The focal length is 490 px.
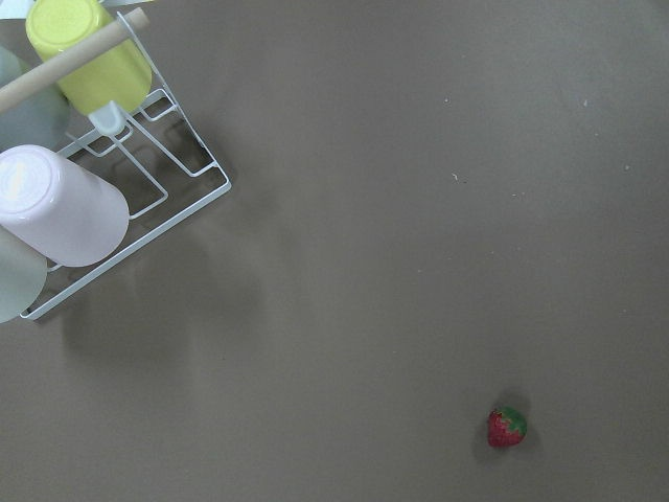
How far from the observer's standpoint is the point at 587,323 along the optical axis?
0.45m

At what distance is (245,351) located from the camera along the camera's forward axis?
44.7 cm

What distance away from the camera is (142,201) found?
484mm

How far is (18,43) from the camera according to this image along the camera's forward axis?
1.736 ft

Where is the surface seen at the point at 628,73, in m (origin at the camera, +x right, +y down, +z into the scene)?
(0.314, -0.193, 0.518)

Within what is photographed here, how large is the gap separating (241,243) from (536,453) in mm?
328

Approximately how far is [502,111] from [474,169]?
0.244 ft

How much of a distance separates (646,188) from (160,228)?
19.00 inches

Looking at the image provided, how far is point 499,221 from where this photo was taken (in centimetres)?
47.8

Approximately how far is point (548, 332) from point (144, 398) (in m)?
0.37

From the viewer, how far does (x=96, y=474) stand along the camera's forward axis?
0.42 m

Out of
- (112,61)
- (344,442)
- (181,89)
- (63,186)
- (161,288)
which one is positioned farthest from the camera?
(181,89)

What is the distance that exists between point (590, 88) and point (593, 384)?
305 mm

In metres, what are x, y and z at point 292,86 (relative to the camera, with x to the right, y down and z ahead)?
(-0.046, -0.178, 0.516)

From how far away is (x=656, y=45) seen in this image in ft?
1.73

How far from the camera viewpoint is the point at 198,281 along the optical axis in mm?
464

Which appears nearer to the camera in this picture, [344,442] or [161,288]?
[344,442]

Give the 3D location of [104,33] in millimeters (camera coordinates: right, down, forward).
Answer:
(-159, -151, 333)

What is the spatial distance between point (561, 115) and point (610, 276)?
6.83 inches

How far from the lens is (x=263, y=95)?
0.51 meters

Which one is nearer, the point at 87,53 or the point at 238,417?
the point at 87,53

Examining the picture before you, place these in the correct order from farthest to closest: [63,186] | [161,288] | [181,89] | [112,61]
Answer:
[181,89]
[161,288]
[112,61]
[63,186]

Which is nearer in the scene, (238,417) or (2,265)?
(2,265)
